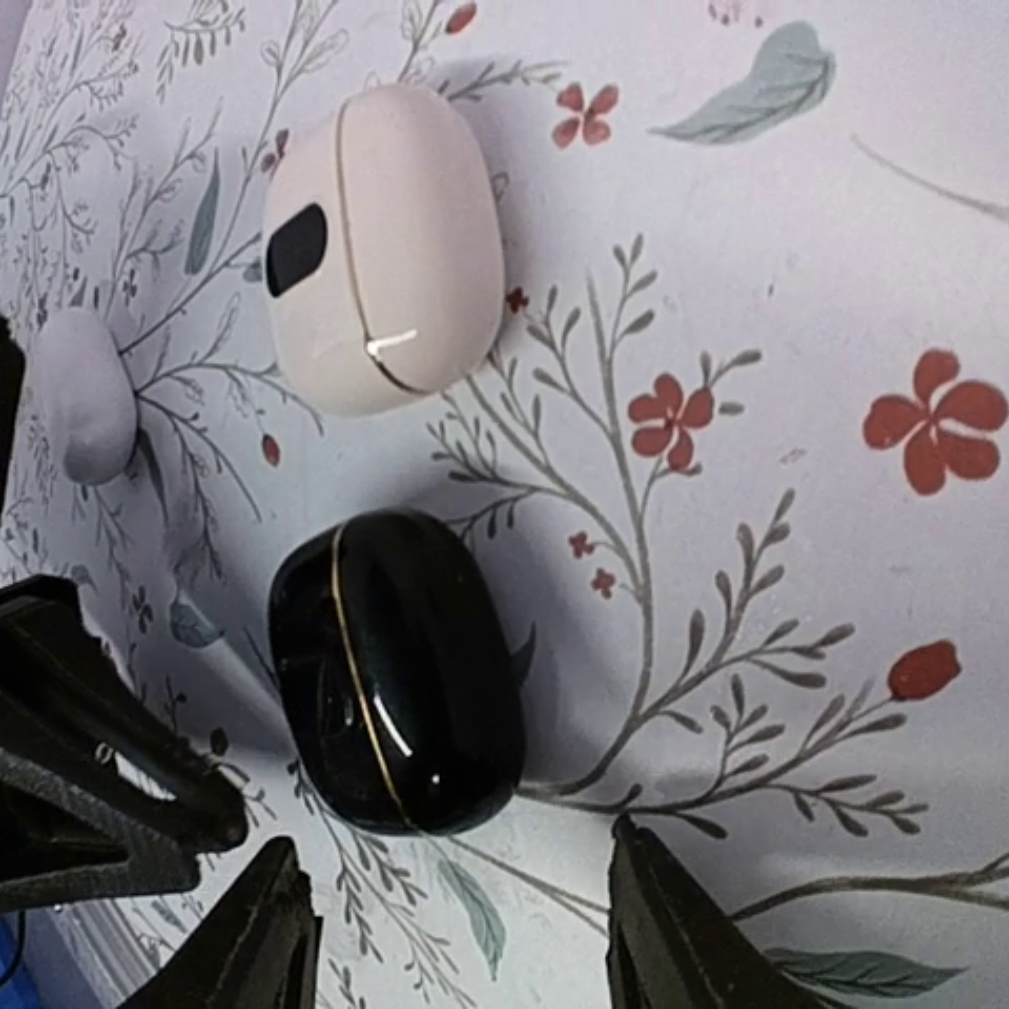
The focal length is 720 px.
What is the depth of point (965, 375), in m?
0.066
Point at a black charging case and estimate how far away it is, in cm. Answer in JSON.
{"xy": [400, 688], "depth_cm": 9.8}
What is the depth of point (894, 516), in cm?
7.3
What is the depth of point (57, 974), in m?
0.406
